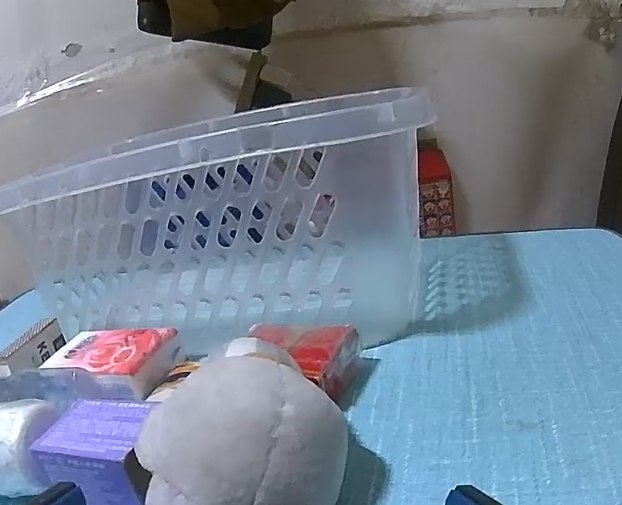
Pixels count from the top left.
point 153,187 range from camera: 11.3 inches
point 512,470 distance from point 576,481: 1.0 inches
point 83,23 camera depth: 38.6 inches
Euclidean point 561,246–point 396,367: 8.3 inches
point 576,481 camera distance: 7.2 inches
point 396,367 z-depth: 11.2 inches
